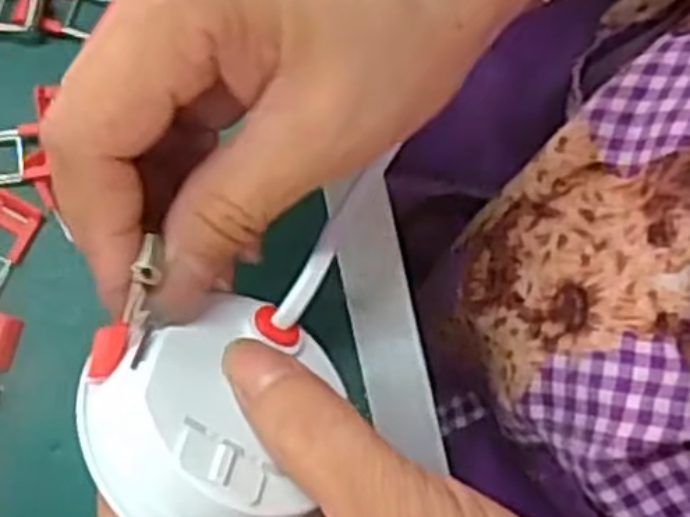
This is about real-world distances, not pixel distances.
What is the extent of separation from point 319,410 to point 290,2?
8.9 cm

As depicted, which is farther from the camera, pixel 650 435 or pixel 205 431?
pixel 650 435

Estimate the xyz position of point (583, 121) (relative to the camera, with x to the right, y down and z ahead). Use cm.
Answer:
(7.9, -4.6, 35.8)

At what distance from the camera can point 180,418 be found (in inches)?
8.83

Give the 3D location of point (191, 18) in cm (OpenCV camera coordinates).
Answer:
(-3.2, -4.9, 20.3)

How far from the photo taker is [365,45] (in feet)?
0.704

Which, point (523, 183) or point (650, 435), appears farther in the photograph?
point (523, 183)

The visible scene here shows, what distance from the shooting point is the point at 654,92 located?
0.353 metres

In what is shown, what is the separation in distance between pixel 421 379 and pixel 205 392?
10.4 centimetres

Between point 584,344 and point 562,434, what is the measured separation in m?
0.032

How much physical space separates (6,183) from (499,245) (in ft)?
0.571

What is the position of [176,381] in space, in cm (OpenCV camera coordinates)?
(-4.0, 2.9, 23.0)

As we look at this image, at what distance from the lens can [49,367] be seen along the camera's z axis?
310 millimetres

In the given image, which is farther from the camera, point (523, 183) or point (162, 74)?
point (523, 183)

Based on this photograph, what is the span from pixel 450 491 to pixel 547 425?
5.45 inches

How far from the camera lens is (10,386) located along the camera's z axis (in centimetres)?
30.7

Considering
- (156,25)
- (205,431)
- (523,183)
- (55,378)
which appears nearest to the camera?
(156,25)

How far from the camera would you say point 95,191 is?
0.212 metres

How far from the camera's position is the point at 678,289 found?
32.0 centimetres

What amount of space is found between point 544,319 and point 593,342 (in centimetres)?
1.9

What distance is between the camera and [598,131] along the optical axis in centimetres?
35.6

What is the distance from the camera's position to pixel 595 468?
13.04 inches

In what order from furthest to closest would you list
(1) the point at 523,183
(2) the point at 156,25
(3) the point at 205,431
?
(1) the point at 523,183, (3) the point at 205,431, (2) the point at 156,25
